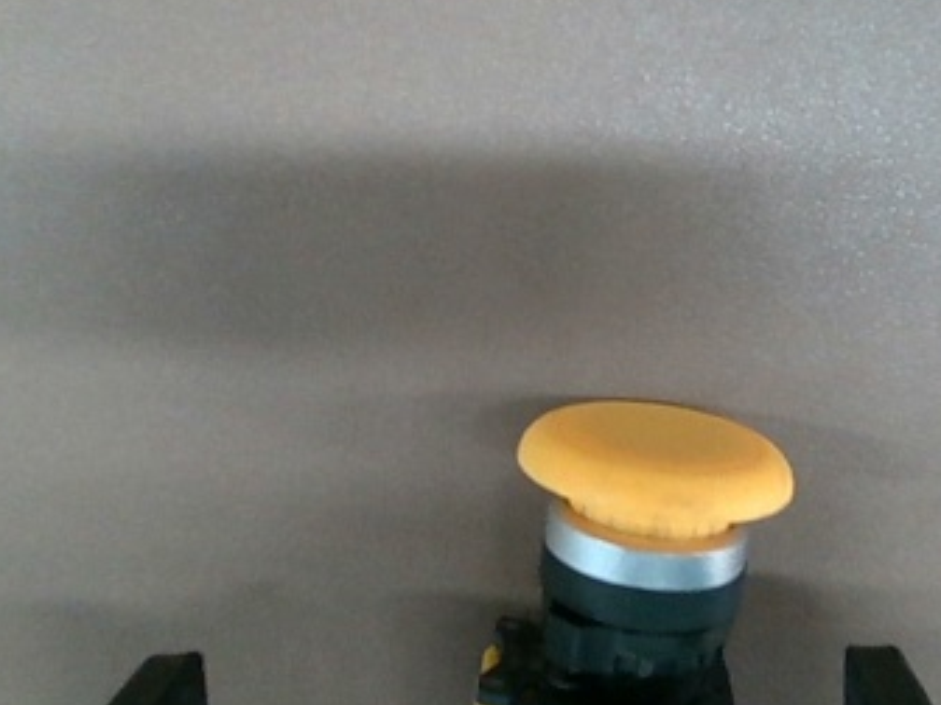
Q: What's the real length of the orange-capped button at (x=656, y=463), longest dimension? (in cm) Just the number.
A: 3.9
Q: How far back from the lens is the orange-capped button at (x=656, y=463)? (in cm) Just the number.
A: 15.7
